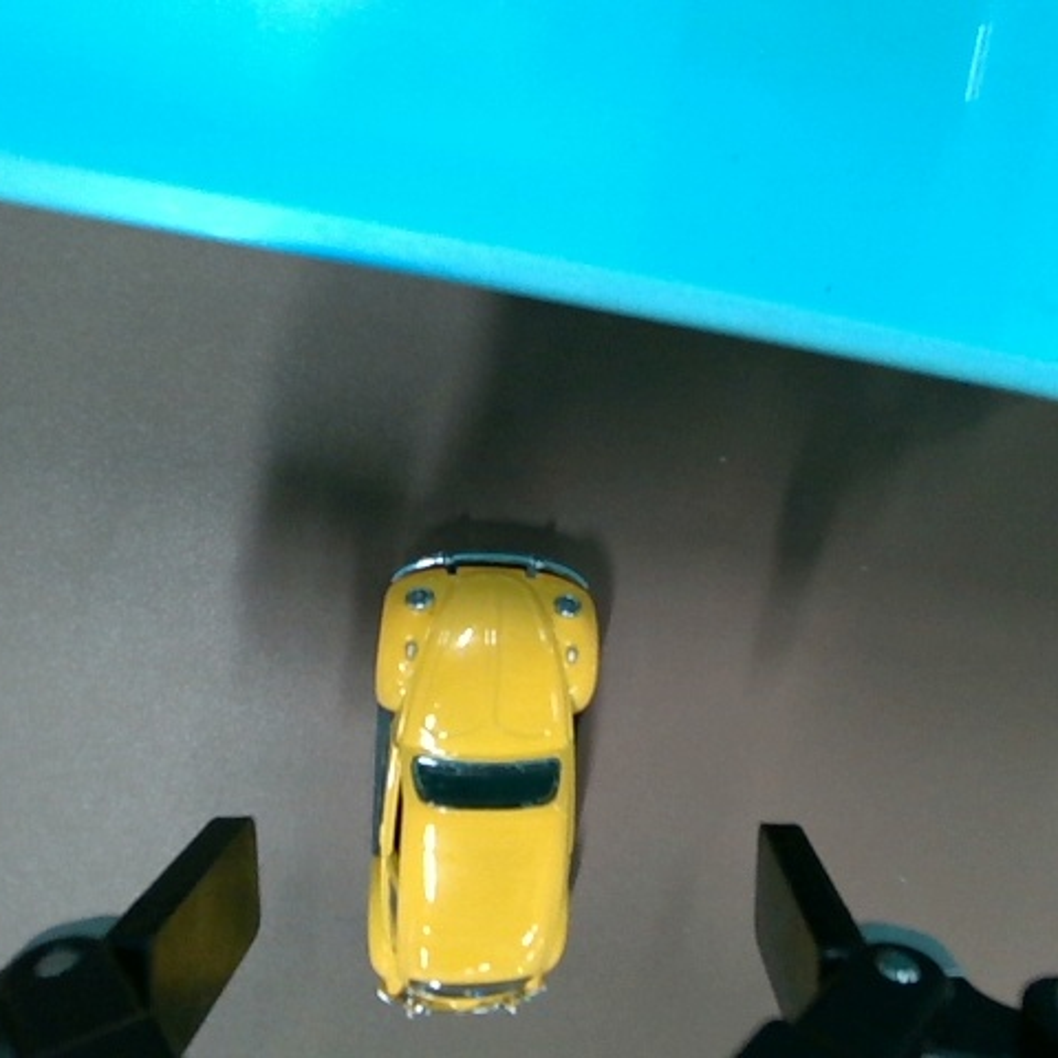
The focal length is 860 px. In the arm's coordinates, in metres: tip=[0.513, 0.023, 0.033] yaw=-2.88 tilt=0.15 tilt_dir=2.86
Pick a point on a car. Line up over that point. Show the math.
Car: pixel (481, 772)
Where the gripper would land: (509, 800)
Offset right in the image: about -0.006 m
Offset up in the image: about 0.006 m
Image right, in the arm's axes = (cos(yaw), sin(yaw)) = (cos(-2.88), sin(-2.88)) = (-0.966, -0.259)
Image up, in the arm's axes = (-sin(yaw), cos(yaw)) = (0.259, -0.966)
Move = offset right * image right + offset up * image up = -0.006 * (-0.966, -0.259) + 0.006 * (0.259, -0.966) = (0.007, -0.004) m
Goal = tip + move = (0.513, 0.023) + (0.007, -0.004) = (0.520, 0.019) m
Distance to move = sqrt(0.007^2 + (-0.004)^2) = 0.008 m
Lined up to begin with (within 0.02 m)? 0.008 < 0.02, so yes
